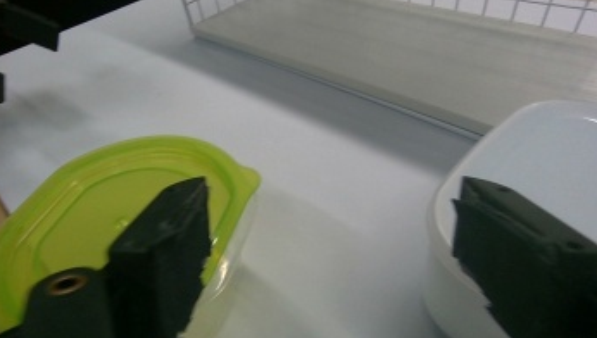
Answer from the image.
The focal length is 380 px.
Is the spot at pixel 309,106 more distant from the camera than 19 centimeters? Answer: yes
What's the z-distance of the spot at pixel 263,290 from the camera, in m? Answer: about 0.193 meters
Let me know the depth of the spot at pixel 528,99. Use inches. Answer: about 10.0 inches
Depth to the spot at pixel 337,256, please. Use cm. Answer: about 20.3 centimeters
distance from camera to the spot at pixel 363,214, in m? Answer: about 0.221 meters
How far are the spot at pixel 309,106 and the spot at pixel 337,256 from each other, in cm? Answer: about 14.3 centimeters
